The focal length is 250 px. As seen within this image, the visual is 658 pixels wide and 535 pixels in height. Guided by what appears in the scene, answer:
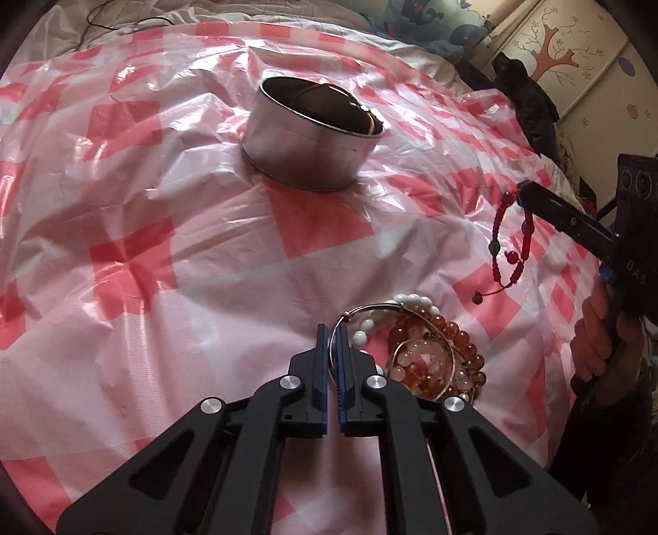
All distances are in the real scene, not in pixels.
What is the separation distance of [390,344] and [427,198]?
14.0cm

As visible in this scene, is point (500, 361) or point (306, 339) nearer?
point (306, 339)

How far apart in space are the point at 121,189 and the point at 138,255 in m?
0.04

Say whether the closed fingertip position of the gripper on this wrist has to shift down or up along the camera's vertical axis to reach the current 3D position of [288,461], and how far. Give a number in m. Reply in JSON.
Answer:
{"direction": "down", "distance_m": 0.043}

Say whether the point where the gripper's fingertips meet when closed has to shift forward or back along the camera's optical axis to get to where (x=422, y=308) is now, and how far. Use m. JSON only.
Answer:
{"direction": "forward", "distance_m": 0.021}

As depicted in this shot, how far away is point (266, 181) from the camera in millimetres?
138

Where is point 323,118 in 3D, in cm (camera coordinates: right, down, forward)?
(-0.3, -13.0, 19.2)

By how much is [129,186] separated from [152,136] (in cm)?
3.9

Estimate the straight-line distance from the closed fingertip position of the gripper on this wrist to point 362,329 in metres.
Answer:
0.02

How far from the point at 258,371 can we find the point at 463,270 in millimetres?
172

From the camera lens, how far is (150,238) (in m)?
0.11

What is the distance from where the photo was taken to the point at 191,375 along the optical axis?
80mm

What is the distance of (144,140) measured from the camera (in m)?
0.11

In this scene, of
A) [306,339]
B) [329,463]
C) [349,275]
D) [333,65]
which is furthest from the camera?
[333,65]

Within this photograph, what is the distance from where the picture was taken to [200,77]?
0.503ft

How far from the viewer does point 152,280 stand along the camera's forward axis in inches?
3.73

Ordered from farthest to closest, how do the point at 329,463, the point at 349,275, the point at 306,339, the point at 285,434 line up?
the point at 349,275, the point at 306,339, the point at 329,463, the point at 285,434

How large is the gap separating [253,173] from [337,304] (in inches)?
3.65

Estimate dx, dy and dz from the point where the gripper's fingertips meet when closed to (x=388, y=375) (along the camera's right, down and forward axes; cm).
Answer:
(3.2, 2.1, -0.9)

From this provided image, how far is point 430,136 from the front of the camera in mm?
282

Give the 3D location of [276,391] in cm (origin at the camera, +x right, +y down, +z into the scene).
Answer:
(-1.6, 3.8, 7.1)

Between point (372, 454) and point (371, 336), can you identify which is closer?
point (372, 454)

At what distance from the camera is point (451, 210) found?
227mm

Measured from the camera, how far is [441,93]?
55.5 centimetres

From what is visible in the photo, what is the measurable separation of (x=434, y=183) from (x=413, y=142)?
0.222 ft

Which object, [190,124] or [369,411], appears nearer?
[369,411]

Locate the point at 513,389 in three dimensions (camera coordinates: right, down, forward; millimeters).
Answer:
(142, 92, 137)
